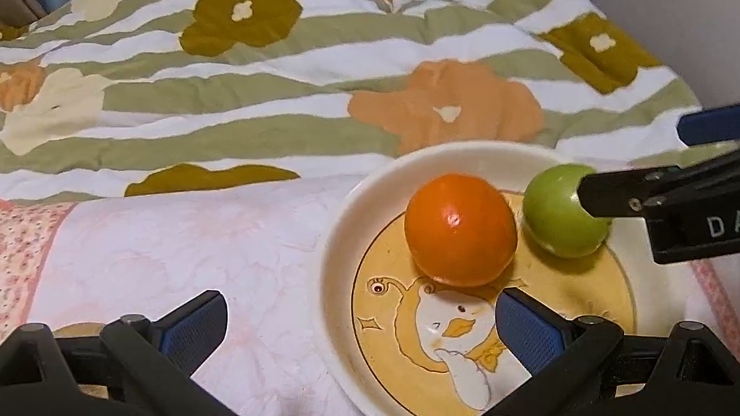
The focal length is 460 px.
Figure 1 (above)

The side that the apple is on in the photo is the right.
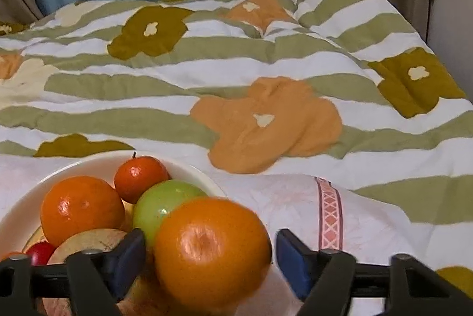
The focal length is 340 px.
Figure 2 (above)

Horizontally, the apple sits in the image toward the left.
